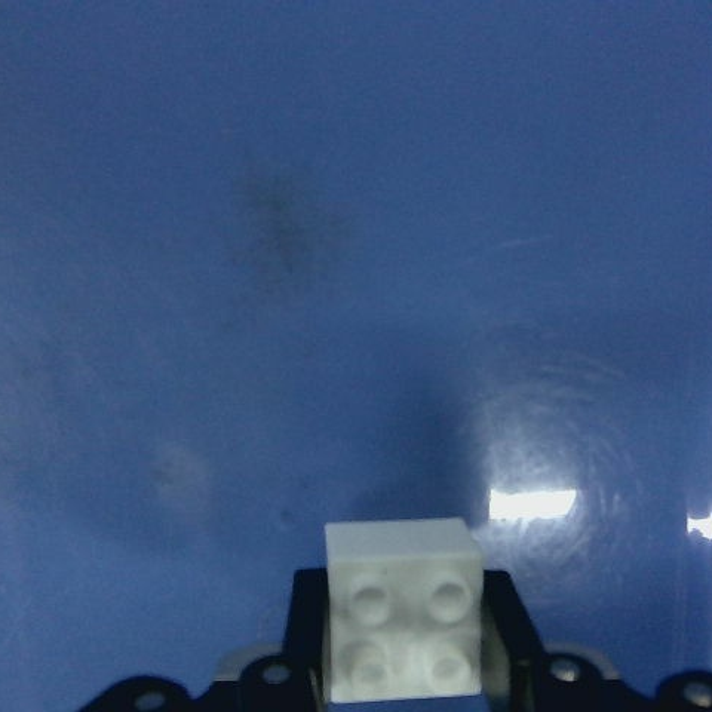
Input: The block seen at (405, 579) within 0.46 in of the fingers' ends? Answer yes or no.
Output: no
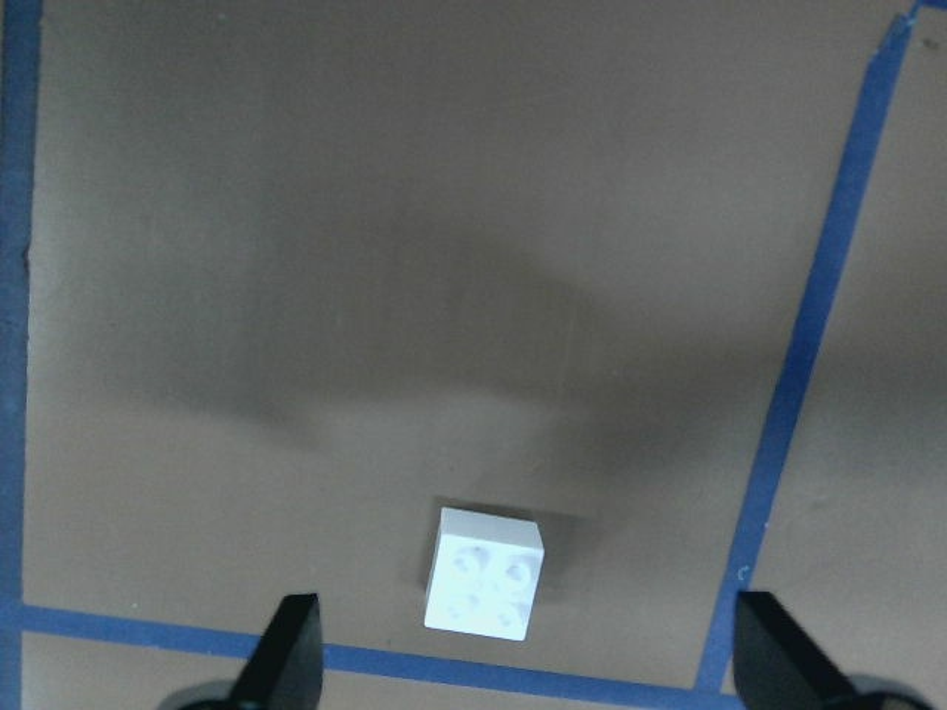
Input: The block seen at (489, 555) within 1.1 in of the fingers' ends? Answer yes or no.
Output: no
